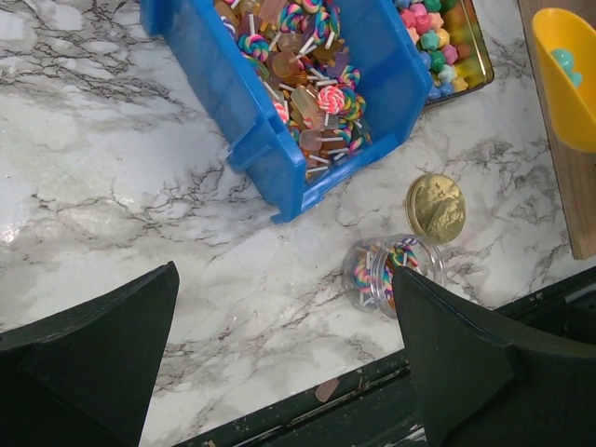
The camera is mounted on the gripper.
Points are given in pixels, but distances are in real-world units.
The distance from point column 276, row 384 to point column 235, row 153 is 21.3 centimetres.
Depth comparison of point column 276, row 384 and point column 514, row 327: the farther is point column 276, row 384.
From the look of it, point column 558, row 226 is 53.9 centimetres from the camera.
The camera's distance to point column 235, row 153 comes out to 30.4 centimetres.
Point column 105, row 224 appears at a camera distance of 29.0 centimetres.
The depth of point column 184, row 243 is 31.4 centimetres.
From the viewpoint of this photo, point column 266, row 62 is 31.8 centimetres away.
